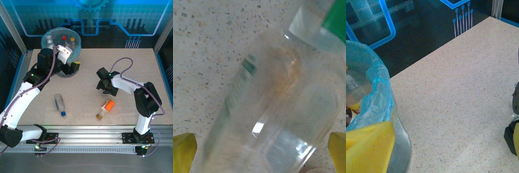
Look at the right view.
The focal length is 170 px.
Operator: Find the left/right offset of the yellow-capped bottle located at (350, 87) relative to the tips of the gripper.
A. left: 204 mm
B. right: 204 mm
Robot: A. left: 204 mm
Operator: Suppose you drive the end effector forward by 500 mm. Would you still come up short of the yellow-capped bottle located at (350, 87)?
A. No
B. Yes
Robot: A. No
